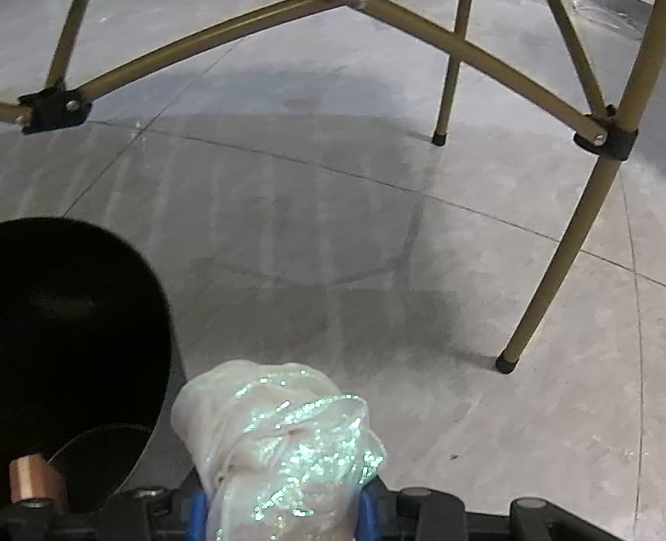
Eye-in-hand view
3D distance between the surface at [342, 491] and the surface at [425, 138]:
82.9 centimetres.
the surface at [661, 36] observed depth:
28.2 centimetres.
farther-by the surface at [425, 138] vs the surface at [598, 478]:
37.3 centimetres.
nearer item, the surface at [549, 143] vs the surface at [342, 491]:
The surface at [342, 491].
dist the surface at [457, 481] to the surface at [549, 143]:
68.7 centimetres.
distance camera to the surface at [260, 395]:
12.0 centimetres.
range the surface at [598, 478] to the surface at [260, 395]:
53.2 centimetres.
